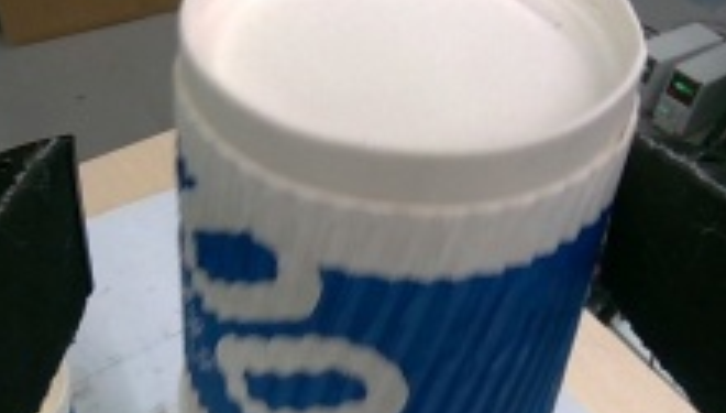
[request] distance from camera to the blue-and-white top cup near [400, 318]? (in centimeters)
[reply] roughly 9.0 cm
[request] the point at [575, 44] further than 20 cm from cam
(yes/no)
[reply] no
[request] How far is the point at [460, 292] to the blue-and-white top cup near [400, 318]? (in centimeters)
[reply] roughly 0.8 cm
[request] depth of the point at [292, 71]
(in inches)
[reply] roughly 3.6 in
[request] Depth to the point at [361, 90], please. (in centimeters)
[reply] roughly 9.0 cm
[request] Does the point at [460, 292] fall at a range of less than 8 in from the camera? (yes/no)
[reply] yes
